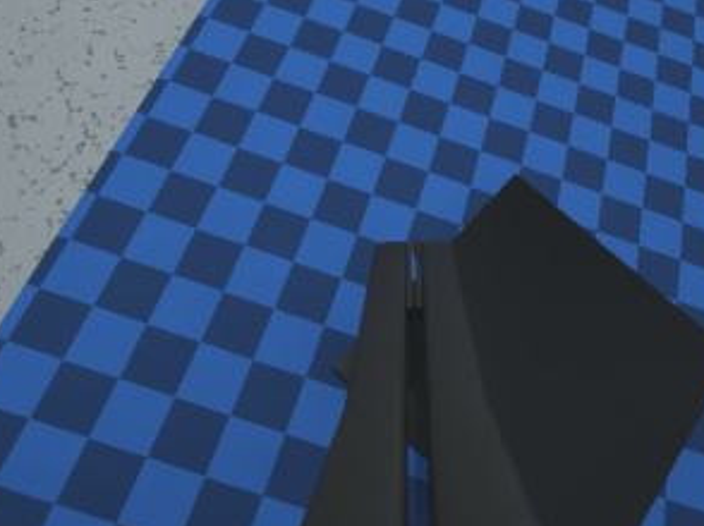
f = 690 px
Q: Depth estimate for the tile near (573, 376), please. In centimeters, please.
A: ~16.6 centimeters
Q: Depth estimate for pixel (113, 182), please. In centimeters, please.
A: ~17.3 centimeters
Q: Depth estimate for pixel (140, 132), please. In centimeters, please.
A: ~17.8 centimeters
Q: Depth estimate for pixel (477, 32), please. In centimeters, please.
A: ~20.5 centimeters
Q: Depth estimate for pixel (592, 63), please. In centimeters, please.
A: ~20.6 centimeters
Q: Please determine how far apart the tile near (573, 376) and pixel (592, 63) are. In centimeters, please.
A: ~10.2 centimeters
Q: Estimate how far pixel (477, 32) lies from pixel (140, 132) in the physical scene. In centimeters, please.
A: ~10.4 centimeters
